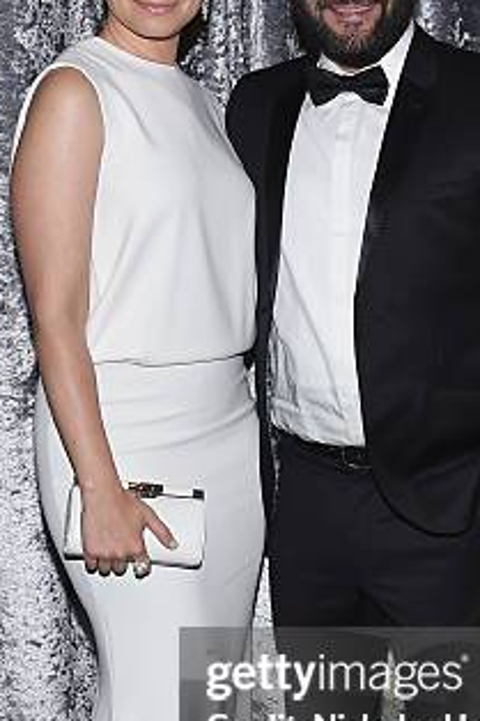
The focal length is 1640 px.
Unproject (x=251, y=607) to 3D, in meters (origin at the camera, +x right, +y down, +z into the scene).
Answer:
(0.02, 0.43, 2.83)

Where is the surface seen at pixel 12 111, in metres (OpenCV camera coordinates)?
(-0.43, -0.47, 3.19)

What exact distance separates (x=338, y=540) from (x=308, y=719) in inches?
18.7

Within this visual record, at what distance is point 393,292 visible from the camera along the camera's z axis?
262cm

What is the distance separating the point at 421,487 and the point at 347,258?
0.39 m

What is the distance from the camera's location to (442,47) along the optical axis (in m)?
2.74

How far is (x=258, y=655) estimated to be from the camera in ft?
11.3

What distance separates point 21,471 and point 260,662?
25.6 inches

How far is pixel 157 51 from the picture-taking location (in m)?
2.66

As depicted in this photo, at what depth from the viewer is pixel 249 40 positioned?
3.18m

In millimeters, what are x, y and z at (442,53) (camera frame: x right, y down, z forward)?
(331, -501, 2721)

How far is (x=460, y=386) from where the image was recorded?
2667mm

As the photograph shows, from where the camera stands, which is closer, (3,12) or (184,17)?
(184,17)

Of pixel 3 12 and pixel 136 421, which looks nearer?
pixel 136 421

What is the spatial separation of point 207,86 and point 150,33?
22.8 inches

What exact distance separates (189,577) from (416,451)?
42 centimetres

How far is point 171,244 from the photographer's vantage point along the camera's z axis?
256 centimetres

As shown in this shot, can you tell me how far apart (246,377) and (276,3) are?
30.8 inches

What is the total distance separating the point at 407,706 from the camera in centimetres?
280

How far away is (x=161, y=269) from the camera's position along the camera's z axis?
2553 millimetres

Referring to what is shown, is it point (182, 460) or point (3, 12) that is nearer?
point (182, 460)
